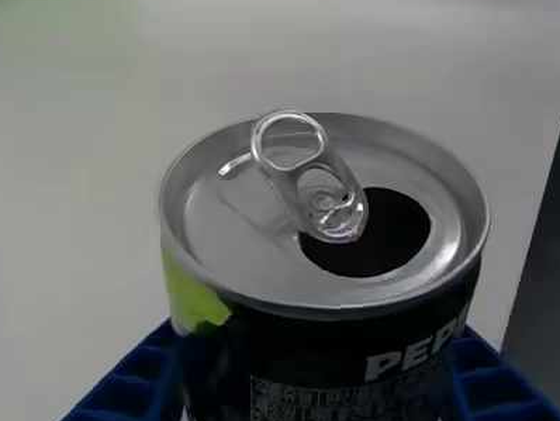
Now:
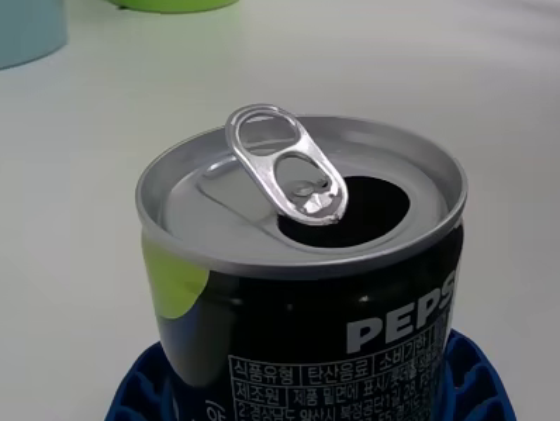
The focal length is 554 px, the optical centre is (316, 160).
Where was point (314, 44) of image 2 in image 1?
[206, 19]
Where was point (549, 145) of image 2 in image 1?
[452, 110]
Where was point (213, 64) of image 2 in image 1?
[88, 48]
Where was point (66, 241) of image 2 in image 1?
out of view
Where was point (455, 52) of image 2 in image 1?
[358, 18]
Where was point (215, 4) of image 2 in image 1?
out of view
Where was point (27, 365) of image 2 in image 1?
out of view
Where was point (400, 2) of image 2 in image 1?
out of view
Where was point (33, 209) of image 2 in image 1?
out of view
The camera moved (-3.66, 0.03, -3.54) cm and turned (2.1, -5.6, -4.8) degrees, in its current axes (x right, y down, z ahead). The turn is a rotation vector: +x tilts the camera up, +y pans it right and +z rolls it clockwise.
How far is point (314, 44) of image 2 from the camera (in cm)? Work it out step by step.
In image 1: (206, 19)
Lens distortion: small
Corrected for the turn = (206, 19) rotated by (-2.1, 5.6, 4.8) degrees = (273, 36)
Shift in x = 273 - 314 = -41 px
Pixels from centre = 273 - 316 = -43 px
Depth = (focal length * move right - pixels from centre * move ahead) / shift = (554 * (-3.66) - (-43) * (-3.54)) / (-41) = (-2027.64 - 152.22) / (-41) = -2179.86 / (-41) = 53.2 cm
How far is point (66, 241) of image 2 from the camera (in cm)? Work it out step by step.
In image 1: out of view, so can't triangulate
Depth ~ 25.8 cm
